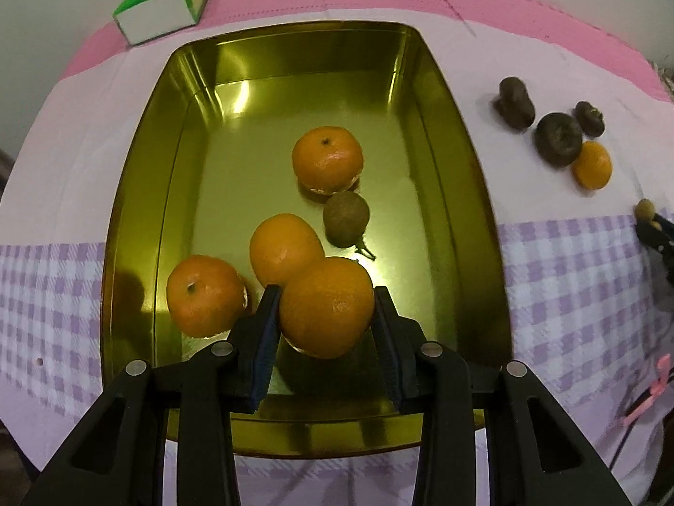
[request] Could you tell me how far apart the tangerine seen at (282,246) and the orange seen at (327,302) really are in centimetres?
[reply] 3.9cm
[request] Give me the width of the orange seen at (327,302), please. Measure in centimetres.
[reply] 3.4cm
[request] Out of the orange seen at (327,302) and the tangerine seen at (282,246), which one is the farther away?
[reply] the tangerine
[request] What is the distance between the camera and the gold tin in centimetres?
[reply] 17.9cm
